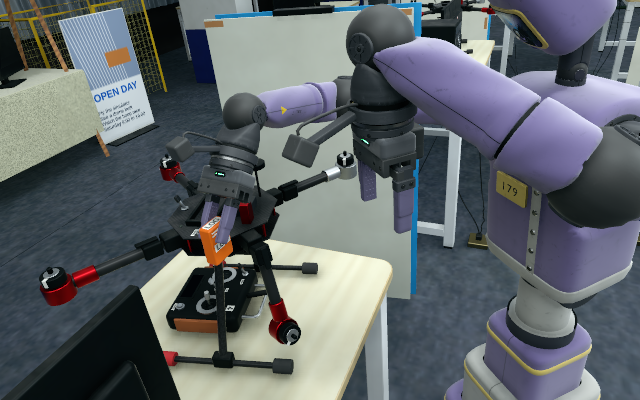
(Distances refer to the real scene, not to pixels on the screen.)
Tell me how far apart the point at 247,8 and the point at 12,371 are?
435.4 cm

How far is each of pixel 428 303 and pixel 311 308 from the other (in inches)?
45.94

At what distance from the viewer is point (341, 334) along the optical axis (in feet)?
3.068

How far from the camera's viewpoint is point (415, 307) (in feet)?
6.643

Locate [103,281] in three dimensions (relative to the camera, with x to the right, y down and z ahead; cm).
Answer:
(-112.5, 42.4, 238.8)

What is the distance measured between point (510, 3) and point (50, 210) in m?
3.316

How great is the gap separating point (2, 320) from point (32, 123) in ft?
5.374

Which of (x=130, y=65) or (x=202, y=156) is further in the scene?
(x=130, y=65)

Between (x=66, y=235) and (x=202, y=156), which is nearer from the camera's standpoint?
(x=66, y=235)

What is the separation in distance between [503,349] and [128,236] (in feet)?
7.840

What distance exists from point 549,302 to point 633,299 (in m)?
1.508

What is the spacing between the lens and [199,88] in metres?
5.463

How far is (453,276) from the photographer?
217.8cm

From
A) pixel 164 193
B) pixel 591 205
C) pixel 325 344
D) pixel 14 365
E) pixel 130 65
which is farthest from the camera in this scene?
pixel 130 65

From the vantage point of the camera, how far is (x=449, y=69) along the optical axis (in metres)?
0.375

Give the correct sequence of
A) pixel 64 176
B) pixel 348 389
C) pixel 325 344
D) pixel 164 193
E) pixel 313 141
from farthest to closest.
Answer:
pixel 64 176 → pixel 164 193 → pixel 348 389 → pixel 325 344 → pixel 313 141

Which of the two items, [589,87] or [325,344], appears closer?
[589,87]

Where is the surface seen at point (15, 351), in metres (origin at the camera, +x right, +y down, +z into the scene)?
(-1.333, 0.663, 2.012)

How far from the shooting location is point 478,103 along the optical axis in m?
0.363

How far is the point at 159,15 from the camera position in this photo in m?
7.296

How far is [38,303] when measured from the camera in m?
2.281

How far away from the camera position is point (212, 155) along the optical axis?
0.650m

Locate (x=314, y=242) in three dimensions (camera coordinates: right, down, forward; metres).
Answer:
(-0.023, 0.179, 1.932)
